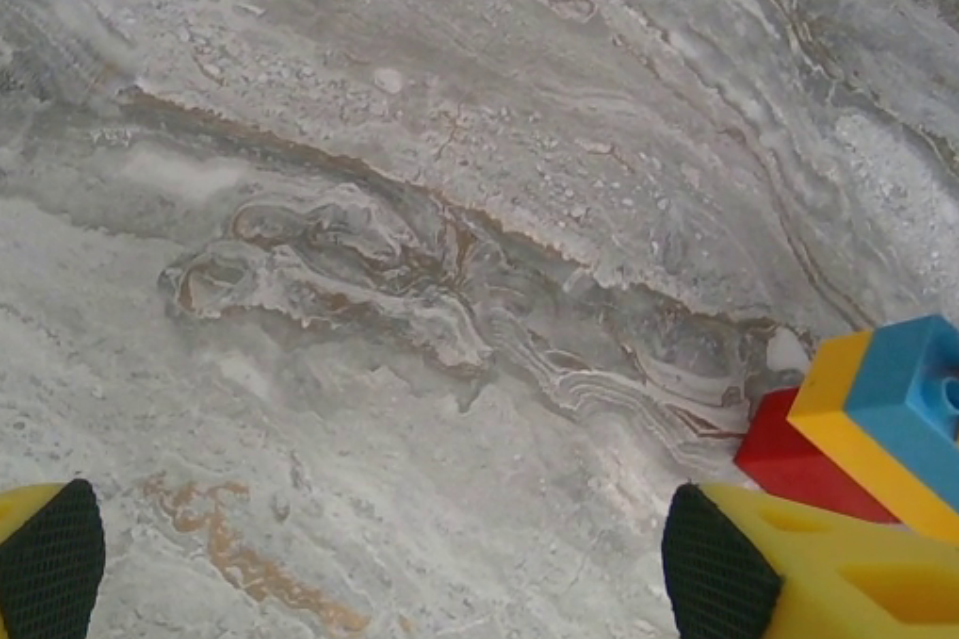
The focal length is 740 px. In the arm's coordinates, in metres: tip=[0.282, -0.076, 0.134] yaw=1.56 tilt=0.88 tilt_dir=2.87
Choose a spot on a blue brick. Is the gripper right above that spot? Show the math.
Blue brick: pixel (909, 391)
Spot straight below the gripper: (248, 537)
Gap right in the image ~ 0.153 m
Gap up in the image ~ 0.035 m
Image right, in the arm's axes = (cos(yaw), sin(yaw)) = (cos(1.56), sin(1.56)) = (0.011, 1.000)
Image up, in the arm's axes = (-sin(yaw), cos(yaw)) = (-1.000, 0.011)
Move = gap right * image right + gap up * image up = 0.153 * (0.011, 1.000) + 0.035 * (-1.000, 0.011) = (-0.033, 0.153) m
New position = tip + move = (0.282, -0.076) + (-0.033, 0.153) = (0.249, 0.077) m
Distance to move = sqrt((-0.033)**2 + 0.153**2) = 0.157 m
Lined up (within 0.02 m)? 0.157 >= 0.02, so no
